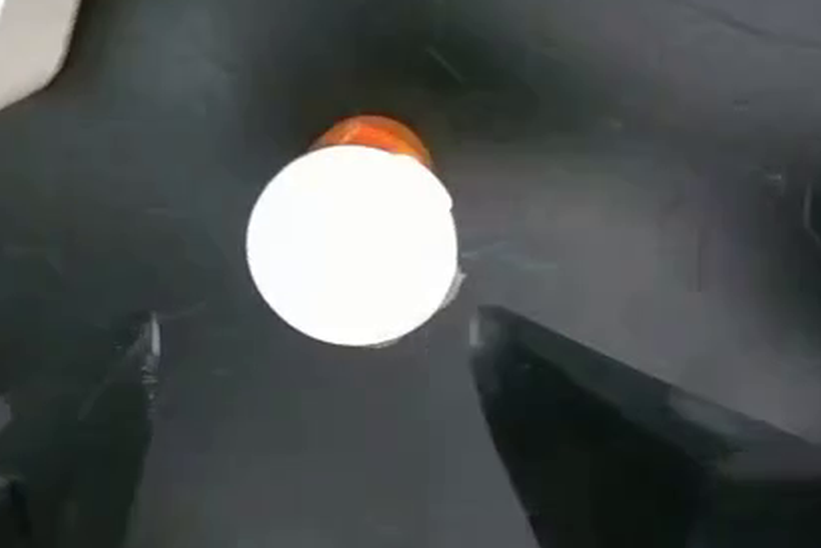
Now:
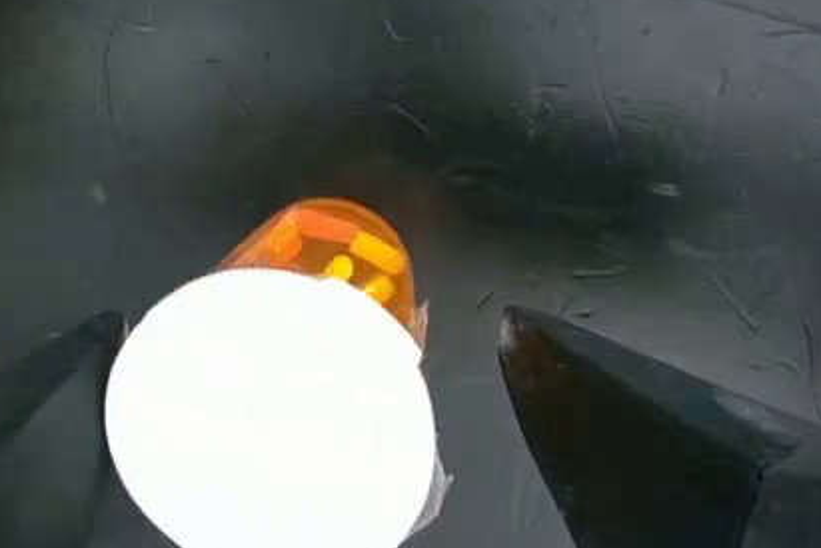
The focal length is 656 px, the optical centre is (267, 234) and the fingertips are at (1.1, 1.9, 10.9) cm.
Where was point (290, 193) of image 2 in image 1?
[348, 109]
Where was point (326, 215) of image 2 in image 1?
[376, 125]
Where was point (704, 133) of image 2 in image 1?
[642, 86]
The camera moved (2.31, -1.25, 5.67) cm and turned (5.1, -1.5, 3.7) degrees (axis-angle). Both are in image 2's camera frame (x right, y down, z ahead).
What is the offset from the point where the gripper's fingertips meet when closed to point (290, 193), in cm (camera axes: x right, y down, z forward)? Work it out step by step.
In image 1: (348, 109)
Lens distortion: small
With the camera's turn undone = (348, 109) rotated by (-5.1, 1.5, -3.7) degrees = (358, 163)
Disparity in x = 358 - 290 = 68 px
Pixels from centre = 358 - 267 = 91 px
Depth = (focal length * move right - pixels from centre * move ahead) / disparity = (656 * 2.31 - 91 * 5.67) / 68 = (1515.36 - 515.97) / 68 = 999.39 / 68 = 14.7 cm
Right of the camera = (x - centre x) * depth / focal length = (290 - 267) * 14.7 / 656 = 0.5 cm
Down from the camera = (y - centre y) * depth / focal length = (193 - 234) * 14.7 / 656 = -0.9 cm
Offset = (right, down, depth) - fingertips = (0.5, -0.9, 14.7) - (1.1, 1.9, 10.9) = (-0.6, -2.8, 3.8) cm
Between the fingers? no
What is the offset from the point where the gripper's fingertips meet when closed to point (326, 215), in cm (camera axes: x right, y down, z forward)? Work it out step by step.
In image 1: (376, 125)
Lens distortion: small
With the camera's turn undone = (376, 125) rotated by (-5.1, 1.5, -3.7) degrees = (387, 177)
Disparity in x = 387 - 326 = 61 px
Pixels from centre = 387 - 267 = 120 px
Depth = (focal length * move right - pixels from centre * move ahead) / disparity = (656 * 2.31 - 120 * 5.67) / 61 = (1515.36 - 680.4) / 61 = 834.96 / 61 = 13.7 cm
Right of the camera = (x - centre x) * depth / focal length = (326 - 267) * 13.7 / 656 = 1.2 cm
Down from the camera = (y - centre y) * depth / focal length = (215 - 234) * 13.7 / 656 = -0.4 cm
Offset = (right, down, depth) - fingertips = (1.2, -0.4, 13.7) - (1.1, 1.9, 10.9) = (0.1, -2.3, 2.8) cm
Between the fingers? no
